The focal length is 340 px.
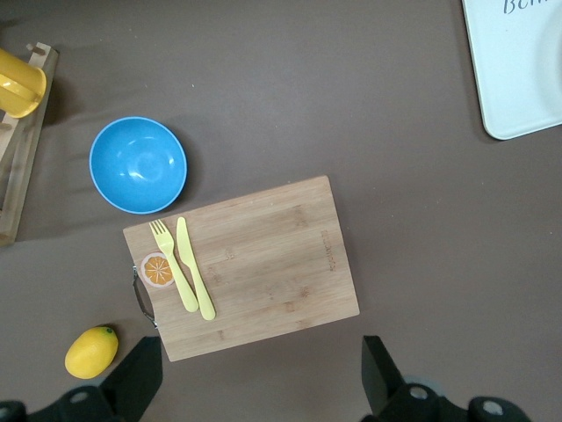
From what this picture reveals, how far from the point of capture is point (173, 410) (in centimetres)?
59.2

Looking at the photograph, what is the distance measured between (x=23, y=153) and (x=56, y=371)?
365mm

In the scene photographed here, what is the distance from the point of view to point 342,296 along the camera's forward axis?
1.811 feet

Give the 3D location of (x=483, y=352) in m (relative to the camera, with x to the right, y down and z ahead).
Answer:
(0.349, 0.241, 0.589)

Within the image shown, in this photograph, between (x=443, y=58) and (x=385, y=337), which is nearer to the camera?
(x=443, y=58)

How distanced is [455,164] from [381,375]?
19.56 inches

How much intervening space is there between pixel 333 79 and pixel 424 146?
0.574 ft

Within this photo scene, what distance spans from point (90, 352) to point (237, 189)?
337 mm

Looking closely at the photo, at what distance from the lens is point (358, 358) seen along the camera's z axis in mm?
584

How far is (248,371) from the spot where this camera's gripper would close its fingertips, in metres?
0.470

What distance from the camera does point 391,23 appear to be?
1.627 ft

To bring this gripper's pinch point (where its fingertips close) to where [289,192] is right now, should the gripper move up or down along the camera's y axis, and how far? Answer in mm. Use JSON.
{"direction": "up", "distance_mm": 97}

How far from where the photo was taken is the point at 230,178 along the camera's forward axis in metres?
0.527

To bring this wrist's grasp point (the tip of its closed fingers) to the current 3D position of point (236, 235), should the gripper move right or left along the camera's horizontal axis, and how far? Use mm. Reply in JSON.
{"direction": "left", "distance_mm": 63}

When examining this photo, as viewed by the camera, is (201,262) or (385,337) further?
(385,337)

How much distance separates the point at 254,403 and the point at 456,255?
1.409 ft

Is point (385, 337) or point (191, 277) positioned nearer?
point (191, 277)

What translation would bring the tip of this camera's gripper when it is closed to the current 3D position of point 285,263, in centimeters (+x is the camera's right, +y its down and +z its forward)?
(1.4, 1.4, 37.5)

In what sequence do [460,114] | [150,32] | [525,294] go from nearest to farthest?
[150,32] → [460,114] → [525,294]

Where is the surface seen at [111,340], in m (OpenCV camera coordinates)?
(-0.275, 0.200, 0.538)

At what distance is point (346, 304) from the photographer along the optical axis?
1.820 ft

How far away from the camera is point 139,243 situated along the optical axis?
528 millimetres

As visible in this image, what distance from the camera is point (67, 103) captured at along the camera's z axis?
501mm

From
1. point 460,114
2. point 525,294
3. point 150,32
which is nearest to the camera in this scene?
point 150,32

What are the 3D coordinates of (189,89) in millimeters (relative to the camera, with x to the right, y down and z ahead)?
(-140, -186, 504)

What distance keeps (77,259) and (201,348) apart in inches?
9.68

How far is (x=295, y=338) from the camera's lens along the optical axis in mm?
574
